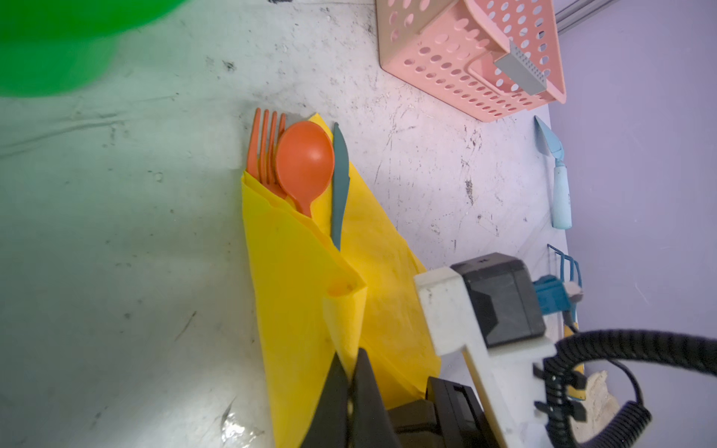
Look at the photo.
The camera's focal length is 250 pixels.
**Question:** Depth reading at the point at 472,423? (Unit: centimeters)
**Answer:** About 13.3 cm

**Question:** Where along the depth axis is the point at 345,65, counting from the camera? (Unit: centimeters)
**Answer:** About 20.0 cm

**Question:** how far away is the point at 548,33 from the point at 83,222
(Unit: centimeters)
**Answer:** About 42.6 cm

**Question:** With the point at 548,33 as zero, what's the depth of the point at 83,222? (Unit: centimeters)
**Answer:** About -18.0 cm

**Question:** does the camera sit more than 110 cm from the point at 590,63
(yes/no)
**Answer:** No

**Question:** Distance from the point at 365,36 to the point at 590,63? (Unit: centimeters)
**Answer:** About 58.6 cm

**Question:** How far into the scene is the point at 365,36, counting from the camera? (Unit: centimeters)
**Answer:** About 21.7 cm

